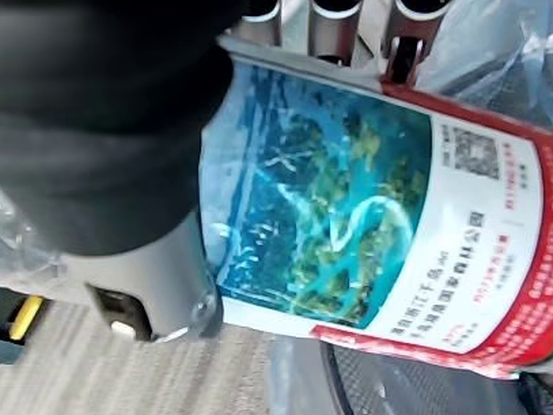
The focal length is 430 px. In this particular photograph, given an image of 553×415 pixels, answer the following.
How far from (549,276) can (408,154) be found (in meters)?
0.034

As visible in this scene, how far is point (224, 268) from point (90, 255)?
27mm

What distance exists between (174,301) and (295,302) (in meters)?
0.024

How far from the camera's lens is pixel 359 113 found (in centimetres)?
9.4

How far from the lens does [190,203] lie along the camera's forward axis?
6.6cm

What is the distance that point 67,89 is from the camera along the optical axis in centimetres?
4.3

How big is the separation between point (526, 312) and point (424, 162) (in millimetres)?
37

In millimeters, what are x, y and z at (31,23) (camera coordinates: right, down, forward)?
(-24, -18, 41)

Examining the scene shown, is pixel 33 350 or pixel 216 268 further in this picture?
pixel 33 350

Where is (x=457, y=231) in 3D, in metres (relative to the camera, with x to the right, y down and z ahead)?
(0.034, 0.004, 0.083)

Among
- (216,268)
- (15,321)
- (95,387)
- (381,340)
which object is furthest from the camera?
(15,321)

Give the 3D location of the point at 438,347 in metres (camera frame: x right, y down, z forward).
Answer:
(0.037, 0.032, 0.102)

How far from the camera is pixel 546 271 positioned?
0.085 meters

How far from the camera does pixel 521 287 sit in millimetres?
87

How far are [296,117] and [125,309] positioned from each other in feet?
0.167

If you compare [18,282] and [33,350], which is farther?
[33,350]

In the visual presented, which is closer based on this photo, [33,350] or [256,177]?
[256,177]

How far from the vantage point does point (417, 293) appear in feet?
0.302

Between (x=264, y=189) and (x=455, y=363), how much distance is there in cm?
6.6

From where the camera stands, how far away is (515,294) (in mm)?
88

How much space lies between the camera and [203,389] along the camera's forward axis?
1.952 feet

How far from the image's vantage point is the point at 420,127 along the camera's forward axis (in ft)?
0.310

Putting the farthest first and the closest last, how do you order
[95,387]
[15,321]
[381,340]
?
[15,321] > [95,387] > [381,340]
